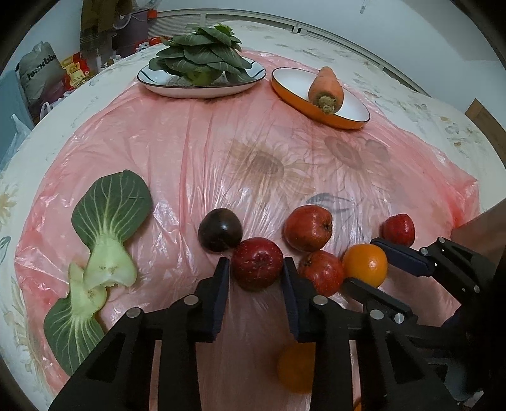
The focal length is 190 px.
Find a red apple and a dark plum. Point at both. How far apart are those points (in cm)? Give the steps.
Red apple: pixel (258, 264), depth: about 10.3 cm
Dark plum: pixel (219, 229), depth: about 10.8 cm
Offset in the image plane: about 2.8 cm
Depth offset = 10.8 - 10.3 = 0.5 cm
Total distance = sqrt(offset in the image plane^2 + depth offset^2) = sqrt(2.8^2 + 0.5^2) = 2.8 cm
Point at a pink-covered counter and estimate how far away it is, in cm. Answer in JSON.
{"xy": [189, 151], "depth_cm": 14.4}
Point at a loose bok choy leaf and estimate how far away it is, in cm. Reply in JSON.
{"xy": [107, 217], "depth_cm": 9.7}
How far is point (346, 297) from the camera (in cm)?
12.1
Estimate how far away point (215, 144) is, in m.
0.153
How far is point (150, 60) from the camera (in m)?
0.170
